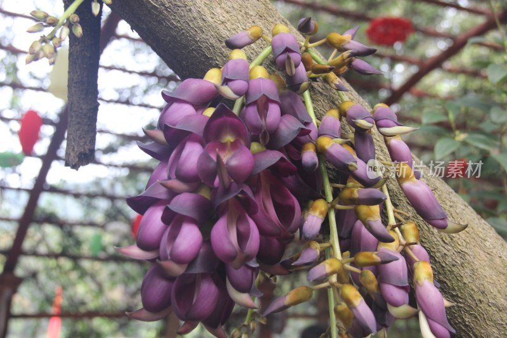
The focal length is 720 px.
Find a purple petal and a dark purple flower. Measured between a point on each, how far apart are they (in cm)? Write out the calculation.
Purple petal: at (192, 92), depth: about 43.1 cm
Dark purple flower: at (234, 235), depth: about 40.2 cm
Gap in the image plane: about 8.7 cm
Depth gap = 43.1 - 40.2 = 2.9 cm
Distance = sqrt(gap in the image plane^2 + depth gap^2) = sqrt(8.7^2 + 2.9^2) = 9.2 cm
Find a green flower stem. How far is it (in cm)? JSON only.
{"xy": [253, 65], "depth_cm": 45.0}
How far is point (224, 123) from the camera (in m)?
0.41
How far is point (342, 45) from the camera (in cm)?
46.6
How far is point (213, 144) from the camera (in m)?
0.41
